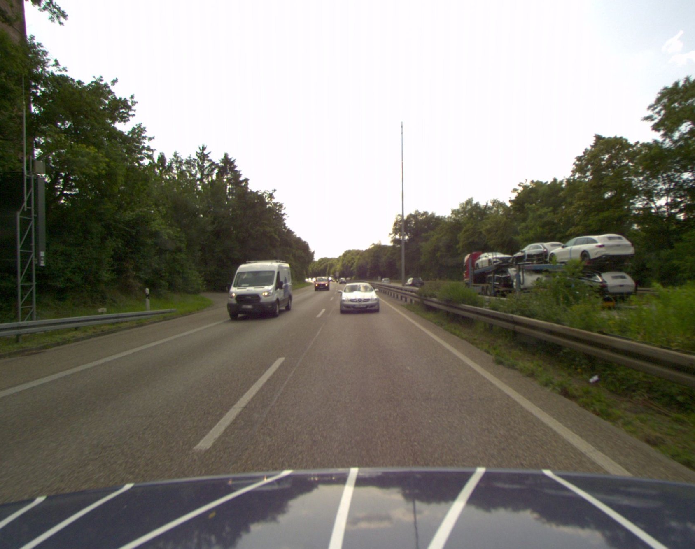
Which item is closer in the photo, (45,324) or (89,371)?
(89,371)

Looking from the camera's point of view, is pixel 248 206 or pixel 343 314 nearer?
pixel 343 314

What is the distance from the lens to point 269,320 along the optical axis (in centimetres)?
1542

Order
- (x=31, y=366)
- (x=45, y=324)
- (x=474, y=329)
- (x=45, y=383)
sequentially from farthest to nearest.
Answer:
(x=45, y=324), (x=474, y=329), (x=31, y=366), (x=45, y=383)

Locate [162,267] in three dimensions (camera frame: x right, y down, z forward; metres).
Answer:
(-11.27, -0.42, 23.07)

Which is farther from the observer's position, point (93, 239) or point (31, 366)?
point (93, 239)

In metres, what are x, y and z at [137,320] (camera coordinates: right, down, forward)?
(-8.22, 1.81, 14.85)

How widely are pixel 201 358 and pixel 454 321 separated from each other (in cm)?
768

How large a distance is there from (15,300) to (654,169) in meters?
34.4

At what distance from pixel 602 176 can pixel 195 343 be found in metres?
32.9

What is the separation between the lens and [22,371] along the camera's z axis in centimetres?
784

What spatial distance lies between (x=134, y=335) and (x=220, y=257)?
27.5m

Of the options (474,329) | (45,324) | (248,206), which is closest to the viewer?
(474,329)

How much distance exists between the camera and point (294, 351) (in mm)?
8723

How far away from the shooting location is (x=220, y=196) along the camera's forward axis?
41152 millimetres

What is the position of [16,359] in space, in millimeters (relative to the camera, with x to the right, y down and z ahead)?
(-7978, 2045, 9182)

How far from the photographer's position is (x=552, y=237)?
1344 inches

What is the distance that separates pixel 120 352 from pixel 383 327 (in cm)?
742

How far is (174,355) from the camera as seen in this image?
873 centimetres

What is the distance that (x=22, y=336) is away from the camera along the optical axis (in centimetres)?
976

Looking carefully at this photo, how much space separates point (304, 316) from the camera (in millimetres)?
16498

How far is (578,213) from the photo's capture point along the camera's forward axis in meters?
33.4

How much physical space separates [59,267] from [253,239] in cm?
2543
